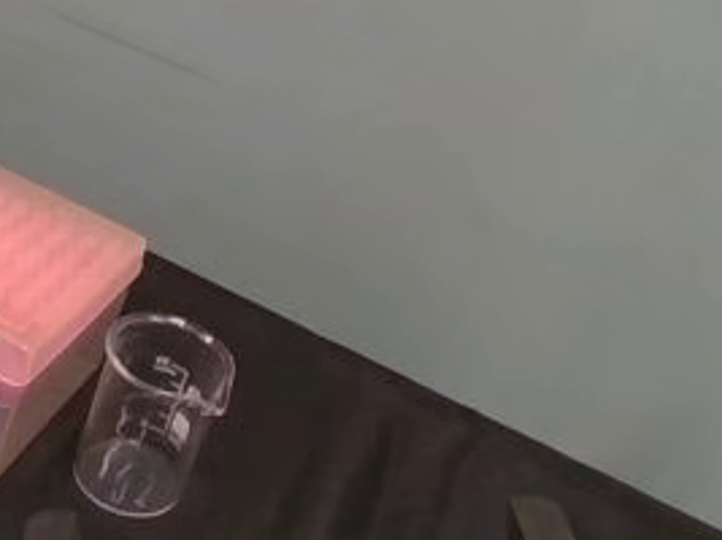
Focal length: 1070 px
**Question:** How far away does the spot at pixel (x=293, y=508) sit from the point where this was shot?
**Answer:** Looks like 34.9 cm.

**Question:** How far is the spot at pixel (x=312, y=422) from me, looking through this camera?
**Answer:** I'd say 39.0 cm.

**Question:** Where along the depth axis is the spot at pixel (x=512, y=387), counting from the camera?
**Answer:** 75.0 cm, roughly.

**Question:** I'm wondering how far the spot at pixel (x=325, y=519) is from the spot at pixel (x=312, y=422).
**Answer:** Around 4.6 cm.

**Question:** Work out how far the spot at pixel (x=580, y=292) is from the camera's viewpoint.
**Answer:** Roughly 71.0 cm from the viewpoint.

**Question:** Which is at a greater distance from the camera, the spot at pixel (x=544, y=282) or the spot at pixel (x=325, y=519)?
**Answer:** The spot at pixel (x=544, y=282) is the farther one.

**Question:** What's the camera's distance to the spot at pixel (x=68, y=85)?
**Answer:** That's 72.2 cm.

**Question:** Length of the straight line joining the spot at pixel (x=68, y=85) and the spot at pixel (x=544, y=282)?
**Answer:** I'd say 34.9 cm.

